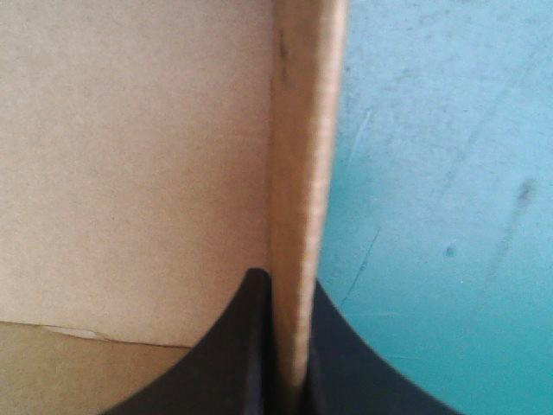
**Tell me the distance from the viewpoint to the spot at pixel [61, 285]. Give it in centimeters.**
18.2 centimeters

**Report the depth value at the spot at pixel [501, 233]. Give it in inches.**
6.9 inches

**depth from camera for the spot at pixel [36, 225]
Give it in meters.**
0.175 meters

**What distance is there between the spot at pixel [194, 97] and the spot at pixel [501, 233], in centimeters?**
13.3 centimeters

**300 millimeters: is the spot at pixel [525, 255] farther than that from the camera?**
no

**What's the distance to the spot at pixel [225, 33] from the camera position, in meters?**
0.155 meters

